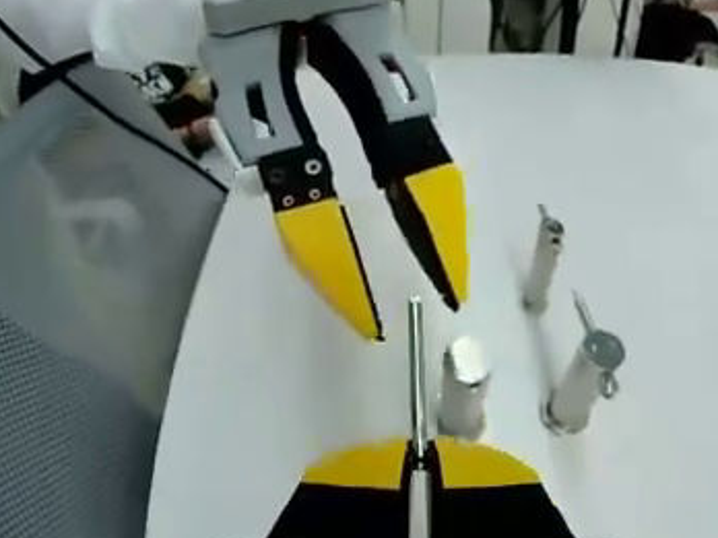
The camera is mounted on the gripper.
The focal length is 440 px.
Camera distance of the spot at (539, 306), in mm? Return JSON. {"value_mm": 239}
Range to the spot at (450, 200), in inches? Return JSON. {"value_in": 5.6}
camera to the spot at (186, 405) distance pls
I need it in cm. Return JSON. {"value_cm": 22.9}
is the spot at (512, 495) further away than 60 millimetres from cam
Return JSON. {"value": true}
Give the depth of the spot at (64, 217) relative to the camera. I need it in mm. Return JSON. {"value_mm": 239}
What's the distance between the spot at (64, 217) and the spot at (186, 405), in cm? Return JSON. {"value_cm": 14.5}
